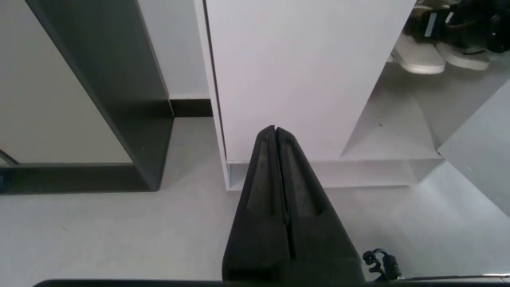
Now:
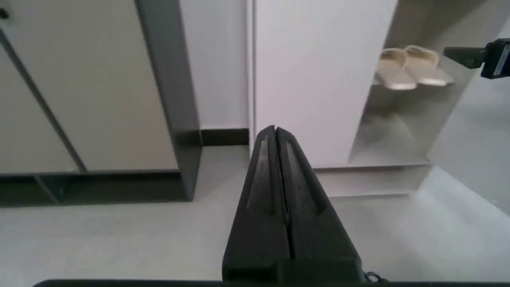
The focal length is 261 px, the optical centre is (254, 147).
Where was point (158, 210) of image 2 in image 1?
[119, 201]
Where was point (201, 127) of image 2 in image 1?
[170, 97]
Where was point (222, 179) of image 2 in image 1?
[195, 162]
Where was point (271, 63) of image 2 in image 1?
[237, 37]
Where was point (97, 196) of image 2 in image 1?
[47, 184]
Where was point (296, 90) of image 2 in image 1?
[277, 74]
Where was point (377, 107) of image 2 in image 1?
[388, 78]
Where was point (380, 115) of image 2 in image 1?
[390, 91]
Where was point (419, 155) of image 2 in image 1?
[430, 147]
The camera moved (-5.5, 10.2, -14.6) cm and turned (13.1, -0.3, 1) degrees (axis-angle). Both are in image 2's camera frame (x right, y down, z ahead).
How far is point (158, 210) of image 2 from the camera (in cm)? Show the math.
Same point in image 1: (119, 201)
Lens distortion: small
Corrected for the turn = (119, 201) rotated by (-13.1, 0.3, -1) degrees = (112, 270)
Disparity in y = 270 - 210 = 60 px
Pixels from centre = 270 - 147 = 123 px
Depth = (focal length * move down - pixels from centre * move ahead) / disparity = (261 * 10.2 - 123 * (-14.6)) / 60 = (2662.2 - (-1795.8)) / 60 = 4458 / 60 = 74.3 cm
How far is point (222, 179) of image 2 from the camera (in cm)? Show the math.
Same point in image 1: (195, 162)
Lens distortion: small
Corrected for the turn = (195, 162) rotated by (-13.1, 0.3, -1) degrees = (195, 225)
Disparity in y = 225 - 179 = 46 px
Pixels from centre = 225 - 147 = 78 px
Depth = (focal length * move down - pixels from centre * move ahead) / disparity = (261 * 10.2 - 78 * (-14.6)) / 46 = (2662.2 - (-1138.8)) / 46 = 3801 / 46 = 82.6 cm
